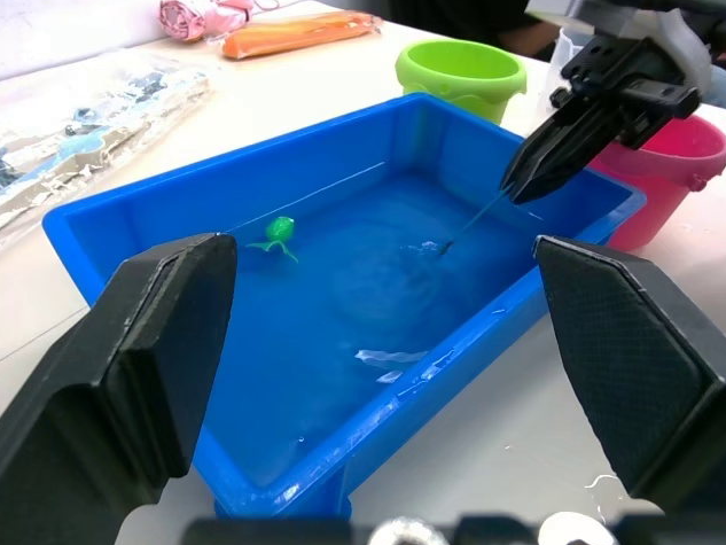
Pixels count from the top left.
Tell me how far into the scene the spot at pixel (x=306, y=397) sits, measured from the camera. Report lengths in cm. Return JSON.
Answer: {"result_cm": 22.3}
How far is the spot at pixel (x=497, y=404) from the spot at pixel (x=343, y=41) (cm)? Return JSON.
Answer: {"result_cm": 65.1}
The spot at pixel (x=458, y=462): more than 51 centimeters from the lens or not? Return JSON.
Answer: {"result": false}
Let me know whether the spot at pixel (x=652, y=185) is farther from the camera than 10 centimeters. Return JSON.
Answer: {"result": true}
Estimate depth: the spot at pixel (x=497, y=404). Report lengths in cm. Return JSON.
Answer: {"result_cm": 22.8}
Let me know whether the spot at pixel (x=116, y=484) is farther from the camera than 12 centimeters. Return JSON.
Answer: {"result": false}
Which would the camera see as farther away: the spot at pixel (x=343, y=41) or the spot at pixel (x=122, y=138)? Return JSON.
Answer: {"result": "spot at pixel (x=343, y=41)"}
